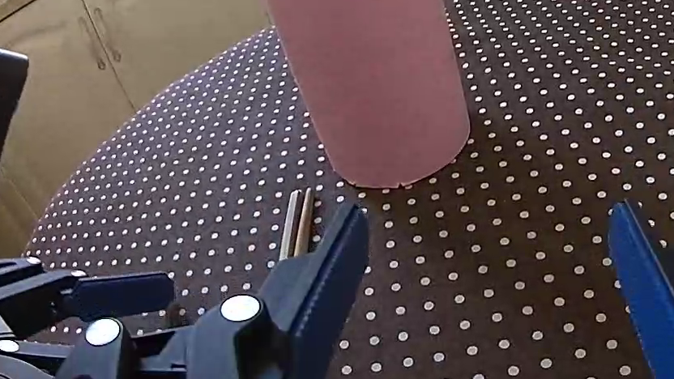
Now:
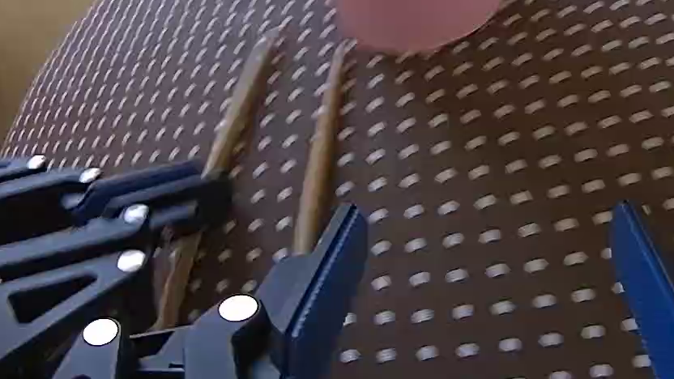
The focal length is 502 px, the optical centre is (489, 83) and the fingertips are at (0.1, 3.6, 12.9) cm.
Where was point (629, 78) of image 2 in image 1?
[576, 190]
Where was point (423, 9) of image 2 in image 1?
[399, 148]
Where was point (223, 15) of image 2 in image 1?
[228, 158]
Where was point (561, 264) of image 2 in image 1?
[530, 340]
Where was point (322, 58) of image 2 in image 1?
[316, 196]
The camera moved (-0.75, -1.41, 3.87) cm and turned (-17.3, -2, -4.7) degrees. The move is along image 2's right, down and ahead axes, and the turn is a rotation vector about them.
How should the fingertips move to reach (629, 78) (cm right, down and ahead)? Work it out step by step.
Same point in image 1: (576, 190)
Lens distortion: small
Corrected for the turn = (576, 190) rotated by (17.3, 2, 4.7) degrees = (590, 44)
Parallax in x = 590 − 629 = -39 px
Pixels from centre = 590 − 489 = 101 px
Depth = (focal length × move right − pixels from centre × move ahead) / parallax = (502 × (-0.75) − 101 × 3.87) / (-39) = (-376.5 − 390.87) / (-39) = -767.37 / (-39) = 19.7 cm
Right of the camera = (x − centre x) × depth / focal length = (629 − 489) × 19.7 / 502 = 5.5 cm
Down from the camera = (y − centre y) × depth / focal length = (78 − 83) × 19.7 / 502 = -0.2 cm
Offset = (right, down, depth) − fingertips = (5.5, -0.2, 19.7) − (0.1, 3.6, 12.9) = (5.4, -3.8, 6.8) cm
Would the fingertips close on that exact spot? no
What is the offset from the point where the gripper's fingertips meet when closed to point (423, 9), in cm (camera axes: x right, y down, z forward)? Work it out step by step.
Same point in image 1: (399, 148)
Lens distortion: too large to triangulate
Estimated depth ≈ 19.5 cm
Right of the camera = (x − centre x) × depth / focal length = (423 − 489) × 19.5 / 502 = -2.6 cm
Down from the camera = (y − centre y) × depth / focal length = (9 − 83) × 19.5 / 502 = -2.9 cm
Offset = (right, down, depth) − fingertips = (-2.6, -2.9, 19.5) − (0.1, 3.6, 12.9) = (-2.7, -6.5, 6.6) cm
Would the fingertips close on that exact spot? no
